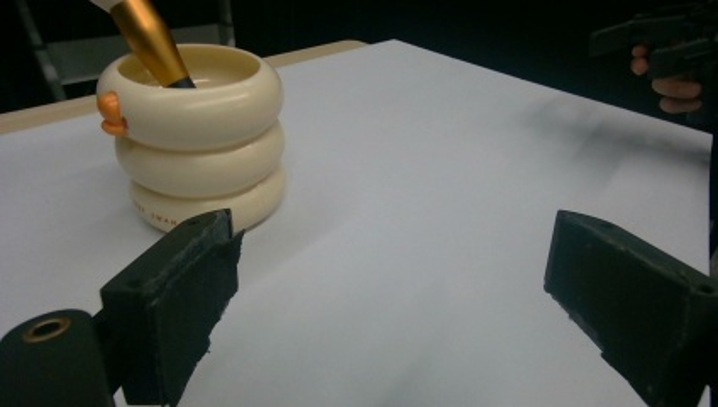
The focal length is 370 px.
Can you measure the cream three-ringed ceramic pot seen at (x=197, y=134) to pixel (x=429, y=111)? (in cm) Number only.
31.3
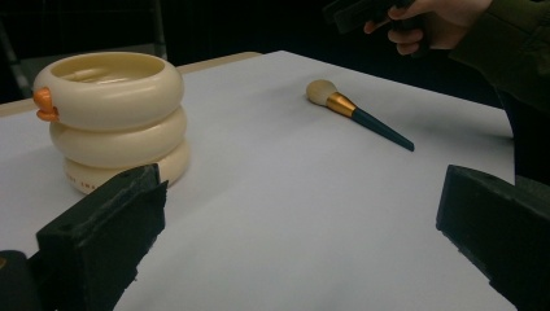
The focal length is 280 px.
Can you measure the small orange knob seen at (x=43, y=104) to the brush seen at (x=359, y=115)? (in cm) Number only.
34.6
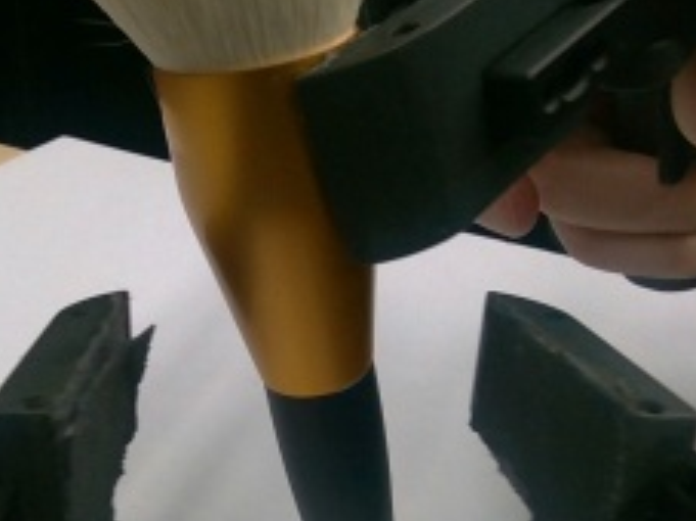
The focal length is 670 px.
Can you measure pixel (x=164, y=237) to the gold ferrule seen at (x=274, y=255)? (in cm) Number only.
37.4
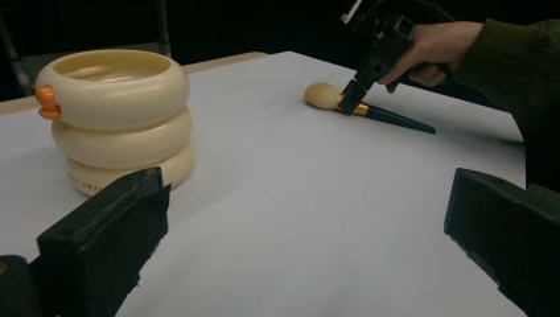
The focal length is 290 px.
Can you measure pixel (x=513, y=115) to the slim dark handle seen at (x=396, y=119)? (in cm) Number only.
13.5
